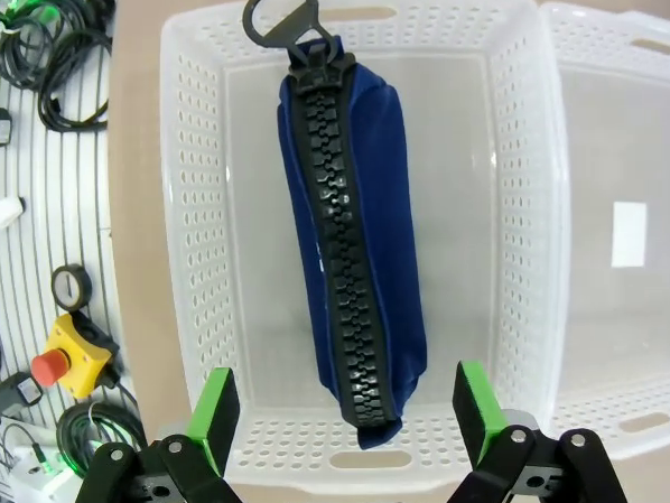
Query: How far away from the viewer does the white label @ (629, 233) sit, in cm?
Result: Roughly 26 cm from the viewpoint.
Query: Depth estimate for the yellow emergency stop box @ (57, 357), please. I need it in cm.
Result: Close to 38 cm.
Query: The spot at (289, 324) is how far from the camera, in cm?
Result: Depth: 29 cm.
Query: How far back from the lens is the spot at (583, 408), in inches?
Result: That's 10 in.
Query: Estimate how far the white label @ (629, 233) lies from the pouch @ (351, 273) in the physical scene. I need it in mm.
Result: 237 mm
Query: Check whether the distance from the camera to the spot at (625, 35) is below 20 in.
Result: yes
